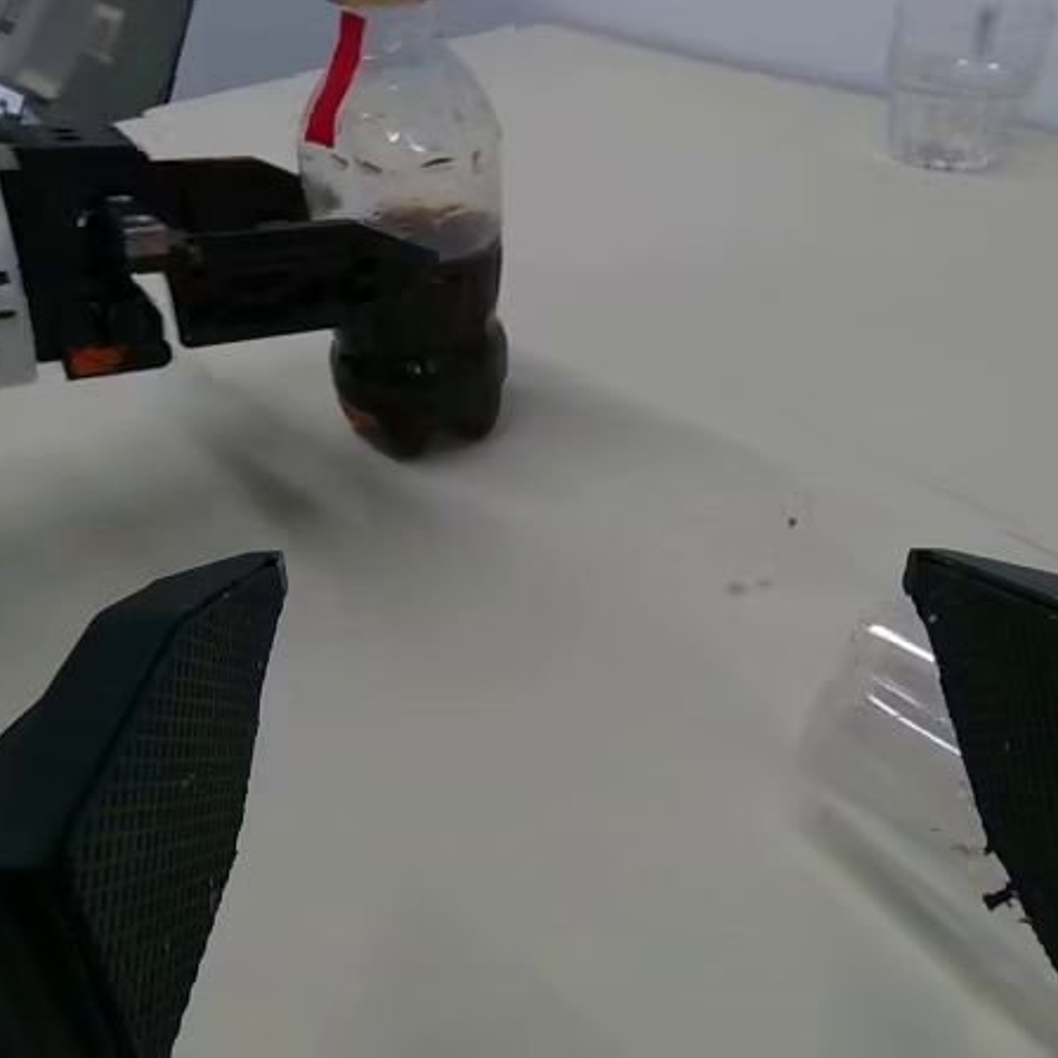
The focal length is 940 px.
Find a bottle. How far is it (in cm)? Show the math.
Location: (402, 126)
Opposite edges: (306, 193), (500, 187)
Apparent size = sqrt((500 - 306)^2 + (193 - 187)^2) = 194 px
Real size: about 5.7 cm
Distance from the camera = focal length * real size / apparent size = 940 * 5.7 / 194 = 27.6 cm
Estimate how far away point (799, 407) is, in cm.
33.4
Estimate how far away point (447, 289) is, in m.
0.280
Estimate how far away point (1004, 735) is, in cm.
8.4
